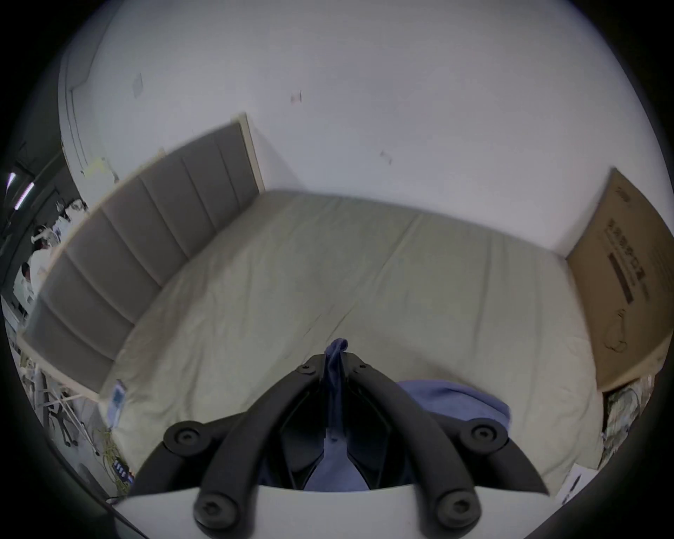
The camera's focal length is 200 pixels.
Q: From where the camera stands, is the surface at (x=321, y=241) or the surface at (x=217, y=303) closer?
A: surface at (x=217, y=303)
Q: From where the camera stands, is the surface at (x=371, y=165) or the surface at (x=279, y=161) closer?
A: surface at (x=371, y=165)
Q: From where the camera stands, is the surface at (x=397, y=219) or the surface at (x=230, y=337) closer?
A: surface at (x=230, y=337)
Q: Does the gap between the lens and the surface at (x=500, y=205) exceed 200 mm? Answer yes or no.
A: Yes.
